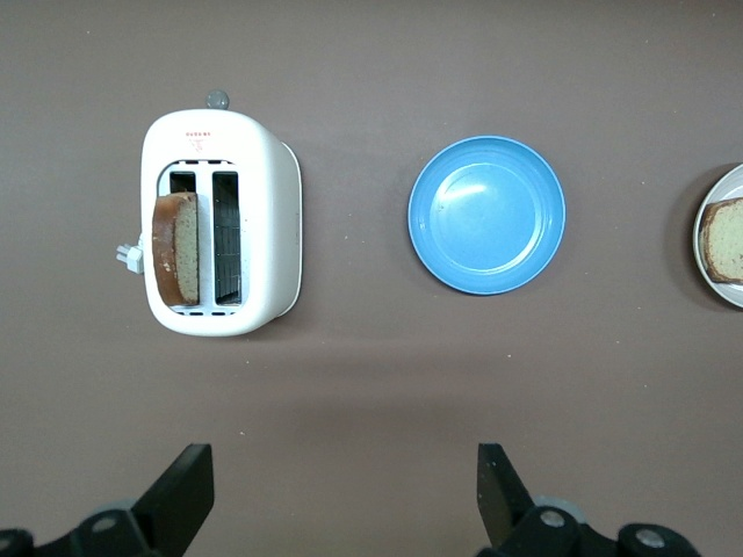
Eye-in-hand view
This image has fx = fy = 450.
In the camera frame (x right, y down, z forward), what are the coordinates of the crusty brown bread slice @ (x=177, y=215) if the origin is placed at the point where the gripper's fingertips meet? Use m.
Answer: (-0.162, -0.121, 0.226)
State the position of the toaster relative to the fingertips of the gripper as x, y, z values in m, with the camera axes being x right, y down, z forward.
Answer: (-0.146, -0.178, 0.266)
